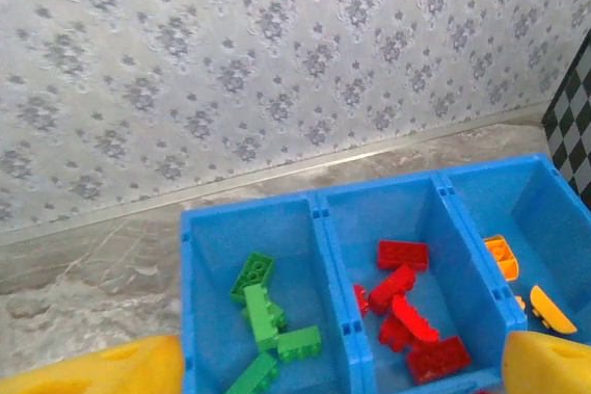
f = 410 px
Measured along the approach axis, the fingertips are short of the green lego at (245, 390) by 0.218m.
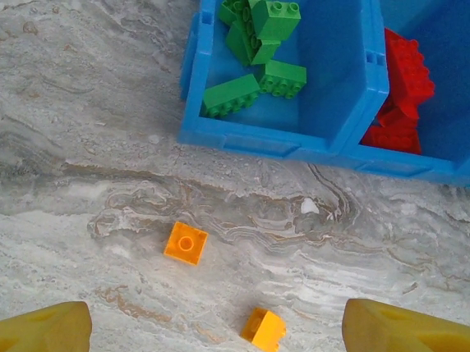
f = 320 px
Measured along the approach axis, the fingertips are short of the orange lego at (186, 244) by 0.176m.
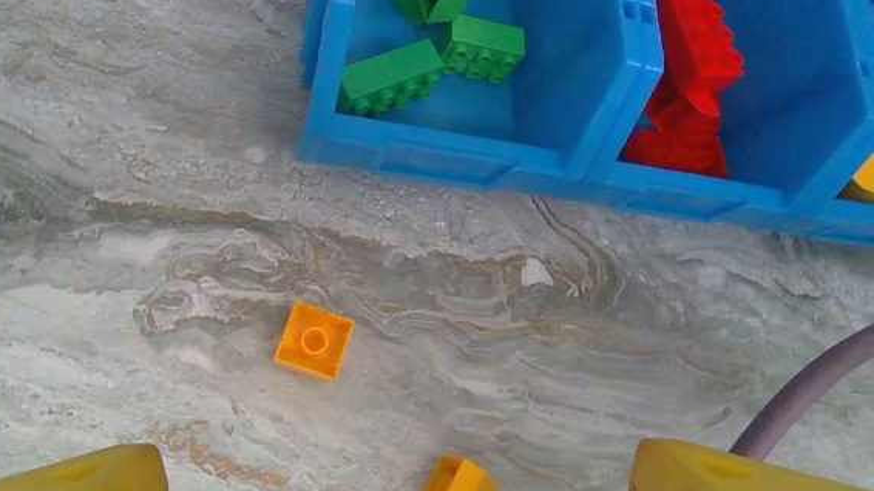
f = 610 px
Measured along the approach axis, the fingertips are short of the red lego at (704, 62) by 0.282m.
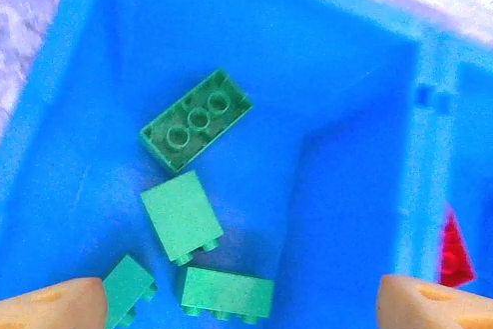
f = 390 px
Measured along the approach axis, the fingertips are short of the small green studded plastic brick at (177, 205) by 0.104m.
